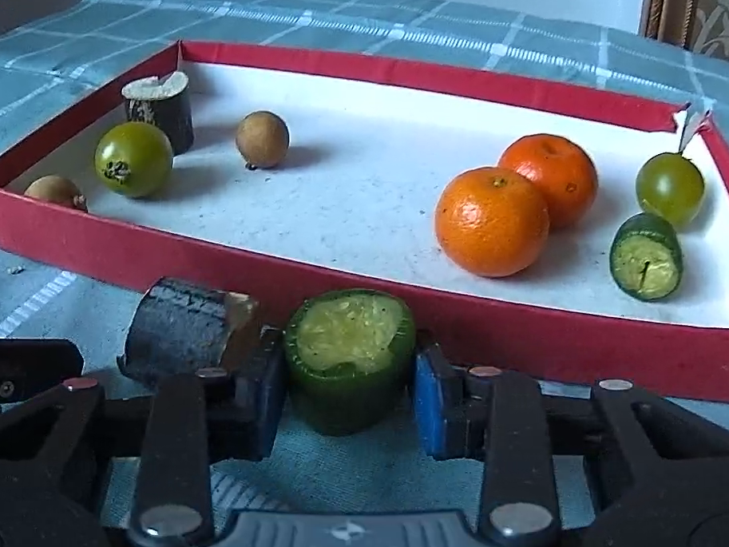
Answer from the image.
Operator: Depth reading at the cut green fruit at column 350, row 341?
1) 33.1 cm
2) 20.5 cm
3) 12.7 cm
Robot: 3
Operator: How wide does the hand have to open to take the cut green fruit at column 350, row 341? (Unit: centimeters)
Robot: 2.7 cm
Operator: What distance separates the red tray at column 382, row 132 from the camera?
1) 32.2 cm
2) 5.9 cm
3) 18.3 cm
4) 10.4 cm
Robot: 1
